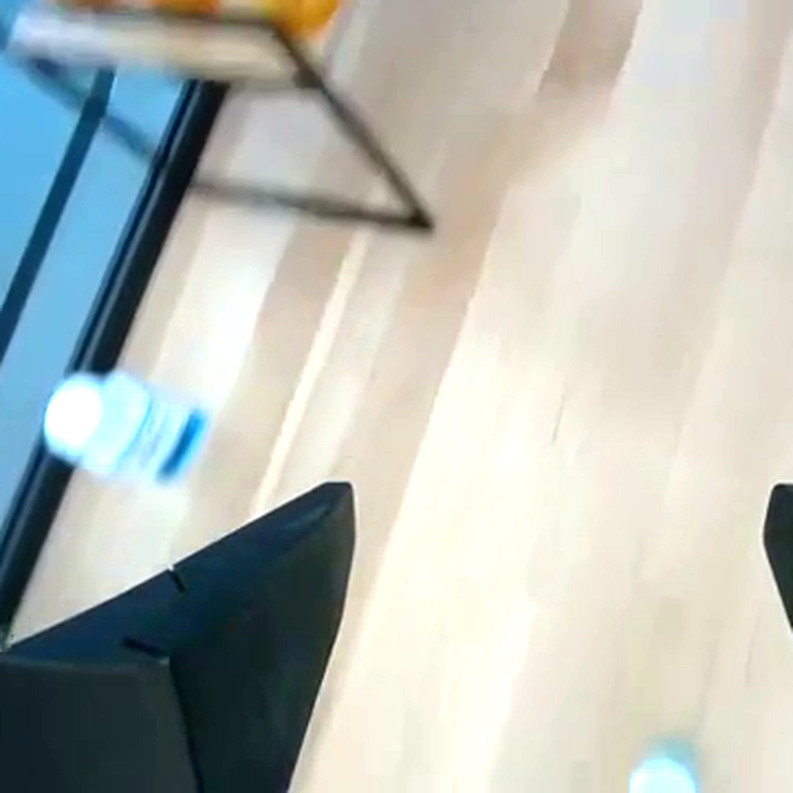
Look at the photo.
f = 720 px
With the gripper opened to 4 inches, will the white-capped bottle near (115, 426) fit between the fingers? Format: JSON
{"result": true}

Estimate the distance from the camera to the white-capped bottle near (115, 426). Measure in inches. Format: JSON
{"result_in": 15.8}

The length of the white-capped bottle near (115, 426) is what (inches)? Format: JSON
{"result_in": 3.5}

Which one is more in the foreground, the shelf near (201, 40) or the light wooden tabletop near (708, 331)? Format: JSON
{"result": "shelf"}

